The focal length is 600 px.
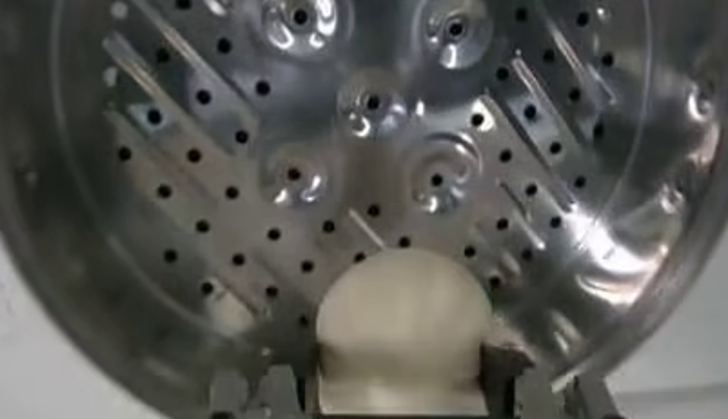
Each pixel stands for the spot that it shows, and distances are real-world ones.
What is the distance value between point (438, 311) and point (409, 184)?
90 mm

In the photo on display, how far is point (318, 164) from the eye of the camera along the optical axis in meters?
0.296

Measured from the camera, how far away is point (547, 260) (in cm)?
32.2

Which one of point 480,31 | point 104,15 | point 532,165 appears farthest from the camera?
point 532,165

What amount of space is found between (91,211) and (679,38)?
28.3cm

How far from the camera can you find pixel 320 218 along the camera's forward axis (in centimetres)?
30.6

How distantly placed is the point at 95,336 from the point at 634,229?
25.0 centimetres

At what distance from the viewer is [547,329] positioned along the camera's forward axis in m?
0.293

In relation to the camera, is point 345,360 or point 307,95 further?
point 307,95

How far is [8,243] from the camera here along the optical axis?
213 mm

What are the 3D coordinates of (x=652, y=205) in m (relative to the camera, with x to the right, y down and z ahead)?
(0.141, -0.002, 0.292)

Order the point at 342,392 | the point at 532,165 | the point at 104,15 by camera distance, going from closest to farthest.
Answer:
the point at 342,392, the point at 104,15, the point at 532,165

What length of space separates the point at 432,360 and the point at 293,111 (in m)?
0.133

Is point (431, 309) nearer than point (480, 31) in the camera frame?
Yes

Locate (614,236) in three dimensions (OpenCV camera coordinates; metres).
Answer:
(0.128, 0.014, 0.306)

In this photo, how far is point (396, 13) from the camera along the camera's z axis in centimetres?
27.6

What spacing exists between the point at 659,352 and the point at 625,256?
0.325 m

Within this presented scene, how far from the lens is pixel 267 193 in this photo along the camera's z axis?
0.298 meters

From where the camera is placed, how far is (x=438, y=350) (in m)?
0.226

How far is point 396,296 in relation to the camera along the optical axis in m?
0.229

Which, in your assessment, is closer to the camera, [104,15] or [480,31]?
[104,15]

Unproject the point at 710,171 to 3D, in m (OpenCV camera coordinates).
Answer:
(0.152, -0.017, 0.261)

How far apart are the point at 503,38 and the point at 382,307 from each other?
144mm
